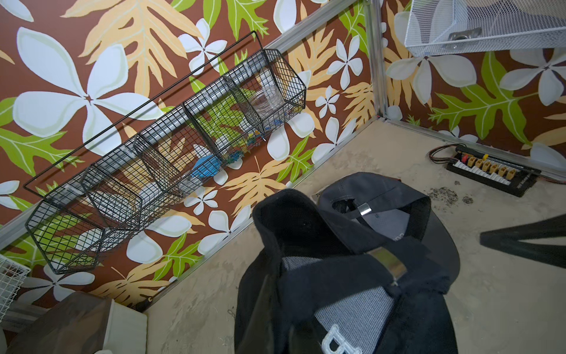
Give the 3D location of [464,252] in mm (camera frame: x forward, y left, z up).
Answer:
(393, -364, -145)

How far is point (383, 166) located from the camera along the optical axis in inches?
23.72

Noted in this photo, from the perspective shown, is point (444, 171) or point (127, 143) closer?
point (127, 143)

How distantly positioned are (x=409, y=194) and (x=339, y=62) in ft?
1.487

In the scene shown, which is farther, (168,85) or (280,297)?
(168,85)

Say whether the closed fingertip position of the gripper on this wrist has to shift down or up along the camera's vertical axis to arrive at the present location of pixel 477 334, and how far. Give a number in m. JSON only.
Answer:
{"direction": "down", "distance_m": 0.192}

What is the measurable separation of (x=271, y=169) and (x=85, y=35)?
505 mm

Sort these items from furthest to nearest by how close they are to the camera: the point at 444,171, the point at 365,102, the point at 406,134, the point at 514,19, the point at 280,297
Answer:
the point at 365,102 → the point at 406,134 → the point at 444,171 → the point at 514,19 → the point at 280,297

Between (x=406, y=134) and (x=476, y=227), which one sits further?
(x=406, y=134)

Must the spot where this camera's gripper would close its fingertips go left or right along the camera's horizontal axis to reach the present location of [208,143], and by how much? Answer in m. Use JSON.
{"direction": "left", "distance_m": 0.194}

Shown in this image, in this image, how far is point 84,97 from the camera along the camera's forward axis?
385mm

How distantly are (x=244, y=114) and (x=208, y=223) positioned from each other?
35.5 cm

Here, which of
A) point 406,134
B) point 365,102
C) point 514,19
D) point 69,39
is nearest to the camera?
point 69,39

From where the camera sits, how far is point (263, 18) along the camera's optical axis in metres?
0.475

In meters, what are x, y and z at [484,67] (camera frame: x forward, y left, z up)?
(0.461, -0.474, 0.233)

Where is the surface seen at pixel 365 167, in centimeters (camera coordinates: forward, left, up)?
(63.0, -26.8, 1.9)

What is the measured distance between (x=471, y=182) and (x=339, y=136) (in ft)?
1.318

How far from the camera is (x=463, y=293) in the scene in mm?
355

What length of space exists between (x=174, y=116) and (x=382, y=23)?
0.647 meters

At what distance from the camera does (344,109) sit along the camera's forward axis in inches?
28.27

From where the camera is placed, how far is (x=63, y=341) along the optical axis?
403 mm

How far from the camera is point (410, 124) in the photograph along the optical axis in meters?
0.735

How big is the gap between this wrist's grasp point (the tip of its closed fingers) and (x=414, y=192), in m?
0.369

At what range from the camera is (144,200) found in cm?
52.2

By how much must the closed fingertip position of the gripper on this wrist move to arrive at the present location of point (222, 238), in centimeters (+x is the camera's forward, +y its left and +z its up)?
(61.1, 20.8, -16.5)

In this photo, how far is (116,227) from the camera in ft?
1.548

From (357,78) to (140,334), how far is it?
98.0cm
